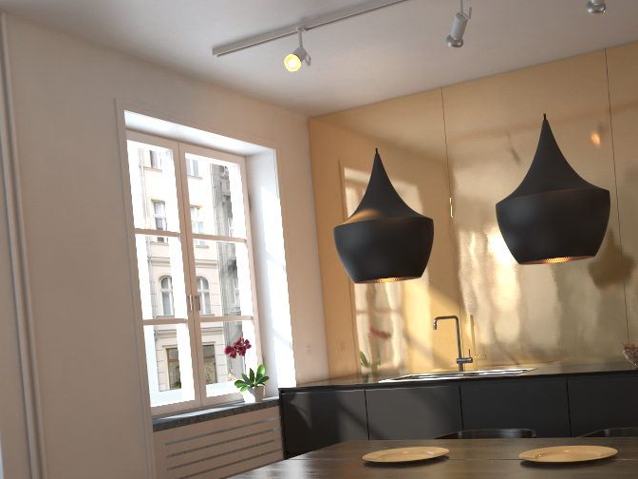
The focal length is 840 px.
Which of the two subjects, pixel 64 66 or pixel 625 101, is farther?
pixel 625 101

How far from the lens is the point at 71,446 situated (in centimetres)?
397

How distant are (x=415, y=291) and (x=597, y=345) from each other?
128 centimetres

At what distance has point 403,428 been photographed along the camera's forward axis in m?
4.98

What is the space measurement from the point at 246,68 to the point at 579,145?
2.08 m

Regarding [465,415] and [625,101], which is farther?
[625,101]

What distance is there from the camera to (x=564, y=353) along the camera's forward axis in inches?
205

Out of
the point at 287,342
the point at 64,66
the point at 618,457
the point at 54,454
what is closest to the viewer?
the point at 618,457

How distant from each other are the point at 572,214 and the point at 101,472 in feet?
8.55

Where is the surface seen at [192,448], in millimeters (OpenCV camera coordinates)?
(-720, 1177, 4680)

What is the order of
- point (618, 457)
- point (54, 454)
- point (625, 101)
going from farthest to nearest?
point (625, 101), point (54, 454), point (618, 457)

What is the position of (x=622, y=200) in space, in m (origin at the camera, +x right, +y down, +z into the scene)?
(1.84, -0.24, 5.09)

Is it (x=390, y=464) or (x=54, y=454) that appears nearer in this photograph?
(x=390, y=464)

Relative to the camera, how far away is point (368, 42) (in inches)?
188

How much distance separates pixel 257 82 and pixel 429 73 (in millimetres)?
1079

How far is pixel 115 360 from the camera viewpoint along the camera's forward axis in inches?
169

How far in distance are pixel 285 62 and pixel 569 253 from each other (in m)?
1.90

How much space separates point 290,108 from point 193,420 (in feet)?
7.75

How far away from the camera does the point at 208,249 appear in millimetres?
52058

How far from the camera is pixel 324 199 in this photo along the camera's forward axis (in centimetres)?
618

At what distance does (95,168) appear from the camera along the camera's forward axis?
439cm

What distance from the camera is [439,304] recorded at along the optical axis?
18.6 feet

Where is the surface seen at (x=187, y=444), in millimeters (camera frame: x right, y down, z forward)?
(-741, 1147, 4647)
